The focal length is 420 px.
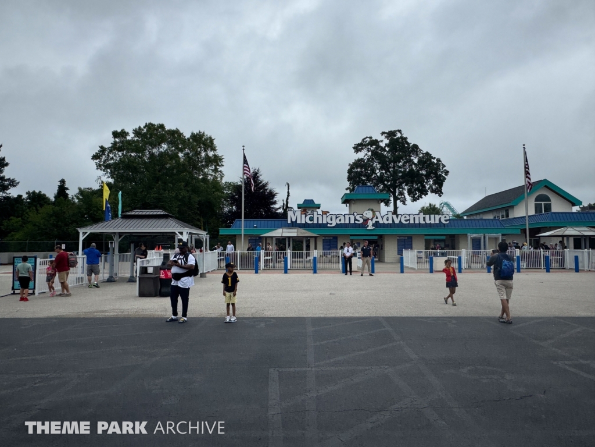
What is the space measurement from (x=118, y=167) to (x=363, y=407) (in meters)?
43.3

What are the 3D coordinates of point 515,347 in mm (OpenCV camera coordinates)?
(3579, 2035, 6883)

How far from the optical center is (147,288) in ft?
44.5

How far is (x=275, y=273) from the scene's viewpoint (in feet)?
75.2

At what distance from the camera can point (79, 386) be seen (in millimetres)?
5199

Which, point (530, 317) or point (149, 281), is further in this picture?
point (149, 281)

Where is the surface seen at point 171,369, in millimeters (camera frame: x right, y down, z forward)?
(-1769, 2037, 5871)

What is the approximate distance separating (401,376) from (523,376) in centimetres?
158

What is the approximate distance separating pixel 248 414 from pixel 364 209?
1411 inches

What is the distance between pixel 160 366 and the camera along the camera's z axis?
19.6 ft

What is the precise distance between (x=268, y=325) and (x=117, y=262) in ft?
42.5

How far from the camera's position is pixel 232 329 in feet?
27.4

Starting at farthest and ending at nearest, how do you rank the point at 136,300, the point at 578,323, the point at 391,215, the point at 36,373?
the point at 391,215, the point at 136,300, the point at 578,323, the point at 36,373

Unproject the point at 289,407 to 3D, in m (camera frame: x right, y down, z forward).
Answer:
(-0.09, 2.00, 4.56)

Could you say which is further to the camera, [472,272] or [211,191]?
[211,191]

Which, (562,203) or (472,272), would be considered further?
(562,203)

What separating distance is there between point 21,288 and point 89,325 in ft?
18.7

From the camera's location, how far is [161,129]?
43.9m

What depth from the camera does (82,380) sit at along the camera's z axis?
5434 millimetres

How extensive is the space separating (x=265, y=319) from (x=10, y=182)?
56990 mm

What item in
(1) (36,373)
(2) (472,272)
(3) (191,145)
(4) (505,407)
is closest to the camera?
(4) (505,407)

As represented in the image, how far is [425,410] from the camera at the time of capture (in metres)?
4.48

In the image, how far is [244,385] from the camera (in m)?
5.22
